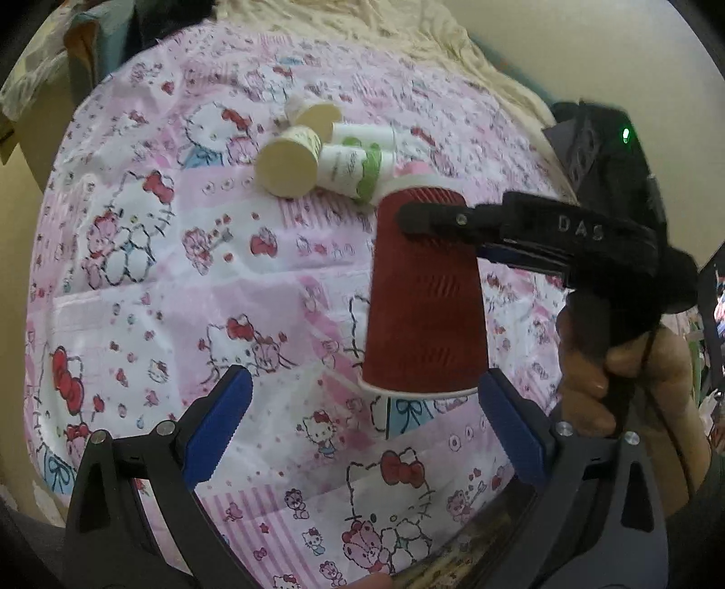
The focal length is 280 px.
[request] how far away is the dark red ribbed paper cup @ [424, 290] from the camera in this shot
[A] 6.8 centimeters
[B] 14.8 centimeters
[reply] [B]
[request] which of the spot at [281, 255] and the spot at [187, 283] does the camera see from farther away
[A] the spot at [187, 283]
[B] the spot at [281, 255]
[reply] [B]
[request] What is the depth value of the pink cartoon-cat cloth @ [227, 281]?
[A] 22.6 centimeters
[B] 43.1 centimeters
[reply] [A]
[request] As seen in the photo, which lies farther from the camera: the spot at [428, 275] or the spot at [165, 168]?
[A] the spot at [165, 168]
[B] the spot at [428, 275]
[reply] [A]
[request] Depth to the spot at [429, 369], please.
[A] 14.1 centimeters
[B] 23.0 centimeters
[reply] [A]
